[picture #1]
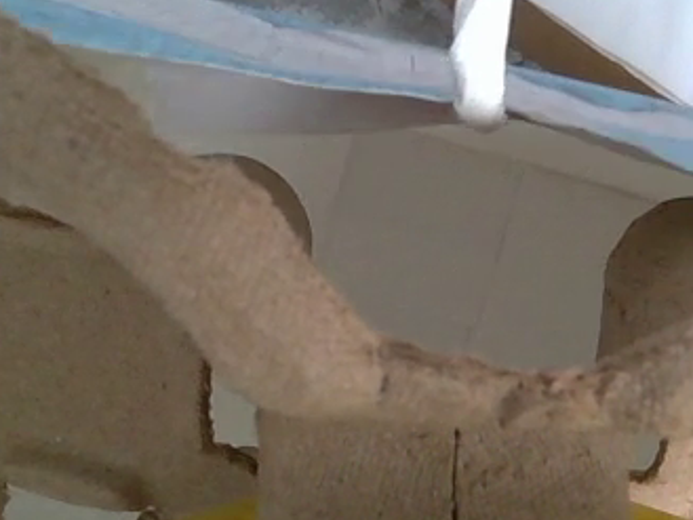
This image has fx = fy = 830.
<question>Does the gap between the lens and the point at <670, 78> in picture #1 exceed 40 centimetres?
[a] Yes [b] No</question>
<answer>b</answer>
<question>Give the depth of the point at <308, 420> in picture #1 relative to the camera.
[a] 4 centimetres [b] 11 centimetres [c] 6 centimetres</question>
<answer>c</answer>
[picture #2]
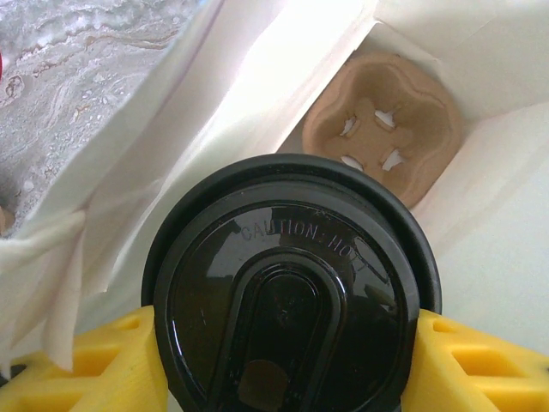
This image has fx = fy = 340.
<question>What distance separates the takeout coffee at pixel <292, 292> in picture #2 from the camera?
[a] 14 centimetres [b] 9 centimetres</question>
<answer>b</answer>
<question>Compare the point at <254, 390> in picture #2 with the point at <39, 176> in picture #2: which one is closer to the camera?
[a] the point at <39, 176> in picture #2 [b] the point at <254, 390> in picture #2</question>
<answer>b</answer>
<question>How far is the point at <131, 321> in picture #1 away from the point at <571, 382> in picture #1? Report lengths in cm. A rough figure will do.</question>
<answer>4 centimetres.</answer>
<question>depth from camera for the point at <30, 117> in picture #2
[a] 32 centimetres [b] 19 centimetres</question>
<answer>a</answer>
